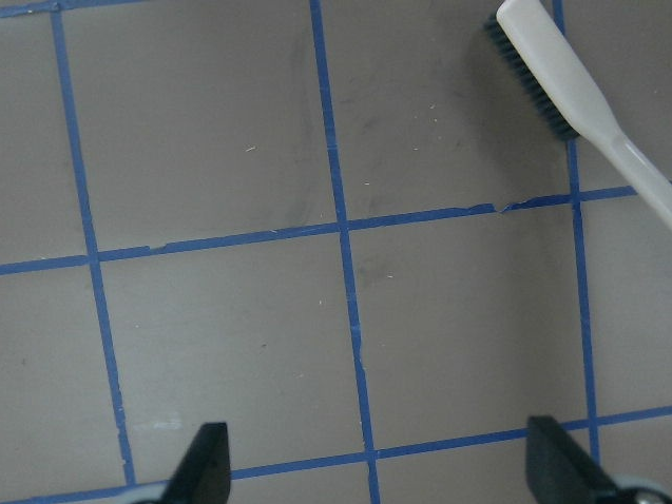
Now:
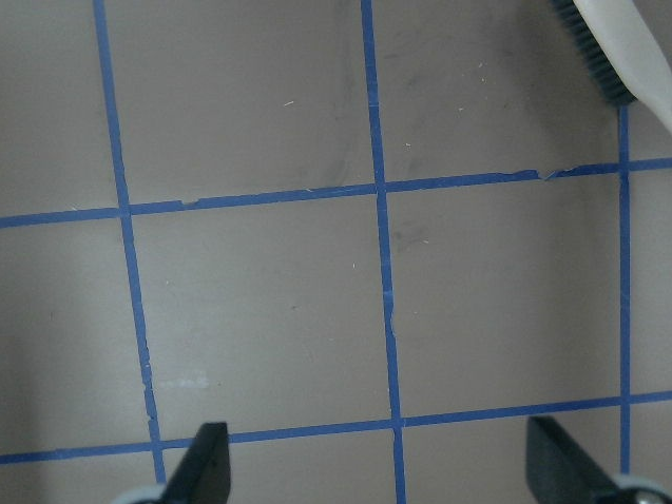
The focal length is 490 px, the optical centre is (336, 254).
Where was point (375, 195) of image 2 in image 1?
[337, 233]
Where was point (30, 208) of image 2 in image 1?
[0, 259]
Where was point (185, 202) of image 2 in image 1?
[152, 248]
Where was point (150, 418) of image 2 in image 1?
[125, 461]
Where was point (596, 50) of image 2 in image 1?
[540, 90]
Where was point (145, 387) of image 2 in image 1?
[119, 431]
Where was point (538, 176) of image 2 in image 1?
[494, 209]
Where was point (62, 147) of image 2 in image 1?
[31, 198]
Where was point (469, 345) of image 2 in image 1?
[437, 375]
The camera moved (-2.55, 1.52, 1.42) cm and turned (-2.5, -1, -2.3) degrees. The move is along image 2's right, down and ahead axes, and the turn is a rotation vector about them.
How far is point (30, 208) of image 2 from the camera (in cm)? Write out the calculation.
Same point in image 1: (0, 259)
Lens distortion: small
Corrected for the turn = (0, 259) rotated by (2.5, 1, 2.3) degrees = (13, 225)
Disparity in x = 13 - 30 = -17 px
Pixels from centre = 13 - 336 = -323 px
Depth = (focal length * move right - pixels from centre * move ahead) / disparity = (490 * (-2.55) - (-323) * 1.42) / (-17) = (-1249.5 - (-458.66)) / (-17) = -790.84 / (-17) = 46.5 cm
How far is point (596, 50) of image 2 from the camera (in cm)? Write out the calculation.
Same point in image 1: (540, 90)
Lens distortion: small
Corrected for the turn = (540, 90) rotated by (2.5, 1, 2.3) degrees = (560, 73)
Disparity in x = 560 - 596 = -36 px
Pixels from centre = 560 - 336 = 224 px
Depth = (focal length * move right - pixels from centre * move ahead) / disparity = (490 * (-2.55) - 224 * 1.42) / (-36) = (-1249.5 - 318.08) / (-36) = -1567.58 / (-36) = 43.5 cm
